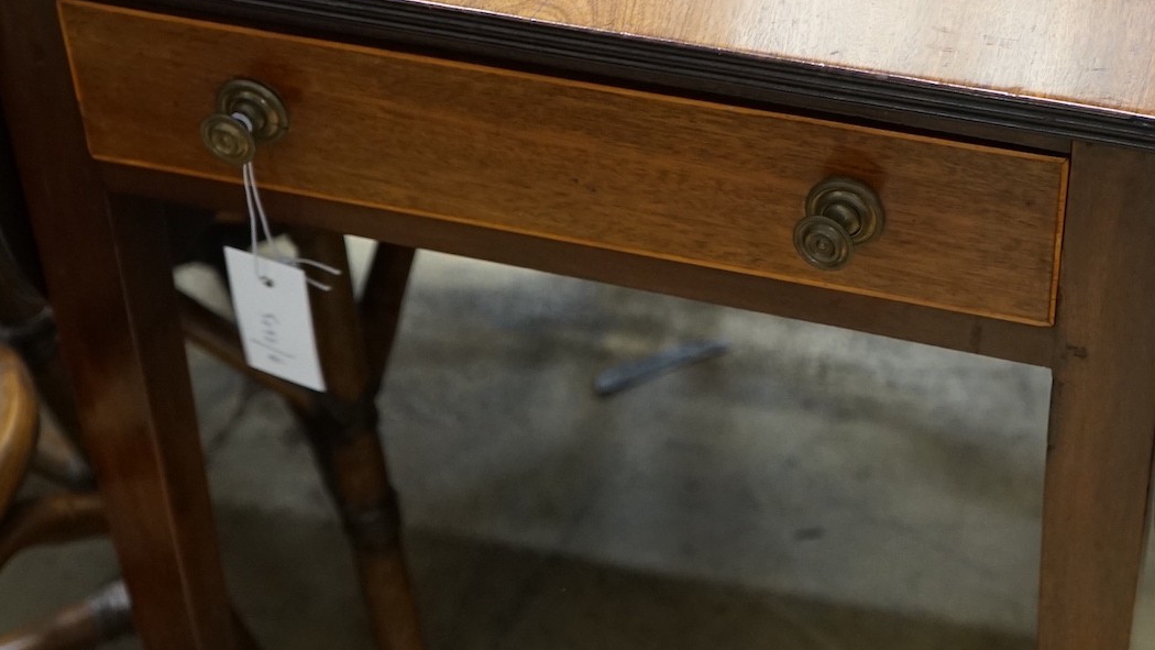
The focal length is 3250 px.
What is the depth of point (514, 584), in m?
2.31
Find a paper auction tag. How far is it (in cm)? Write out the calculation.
Location: (274, 318)
Edge pixels: (245, 250), (318, 393)
Size in the image = √((318 − 245)² + (393 − 250)²) = 161 px
True size ≈ 8.0 cm
Depth = focal length × true size ÷ size in the image = 3250 × 8.0 ÷ 161 = 161.5 cm
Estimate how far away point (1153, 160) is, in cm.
138.9
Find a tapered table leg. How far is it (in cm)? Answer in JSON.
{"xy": [1090, 630], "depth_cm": 156.0}
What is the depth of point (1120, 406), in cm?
146.7
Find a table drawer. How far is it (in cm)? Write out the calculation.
Location: (580, 157)
Edge pixels: (78, 69), (1055, 245)
Size in the image = √((1055 − 78)² + (245 − 69)²) = 993 px
True size ≈ 45.4 cm
Depth = focal length × true size ÷ size in the image = 3250 × 45.4 ÷ 993 = 148.6 cm
